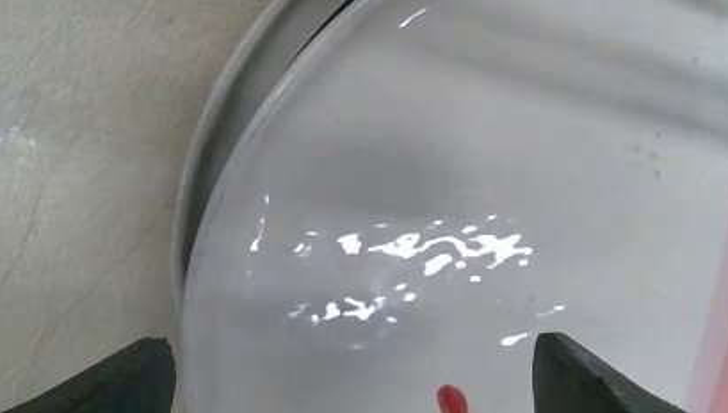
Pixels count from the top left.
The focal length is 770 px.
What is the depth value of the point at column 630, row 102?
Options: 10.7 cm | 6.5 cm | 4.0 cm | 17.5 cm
17.5 cm
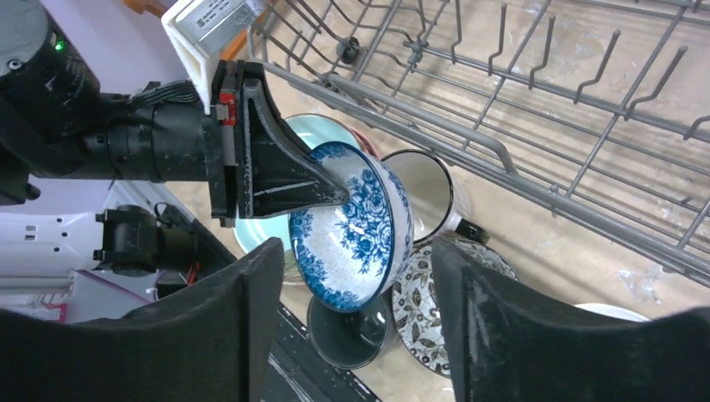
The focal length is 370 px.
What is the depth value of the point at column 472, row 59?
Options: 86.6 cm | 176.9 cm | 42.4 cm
42.4 cm
